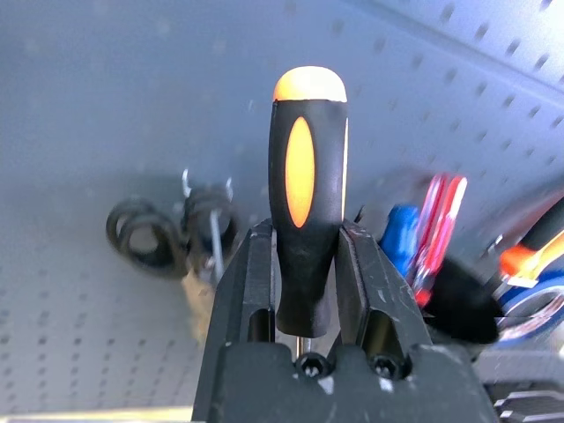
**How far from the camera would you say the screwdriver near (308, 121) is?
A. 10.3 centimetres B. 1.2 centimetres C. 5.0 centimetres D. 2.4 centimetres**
A

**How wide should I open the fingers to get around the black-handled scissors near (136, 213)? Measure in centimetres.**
3.1 centimetres

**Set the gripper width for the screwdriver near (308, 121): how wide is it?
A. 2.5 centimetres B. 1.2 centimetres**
A

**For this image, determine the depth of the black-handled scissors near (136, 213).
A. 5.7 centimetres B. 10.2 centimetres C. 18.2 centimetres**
C

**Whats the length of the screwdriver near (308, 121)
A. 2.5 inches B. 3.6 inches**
B

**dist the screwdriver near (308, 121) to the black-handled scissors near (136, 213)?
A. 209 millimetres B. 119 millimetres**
B

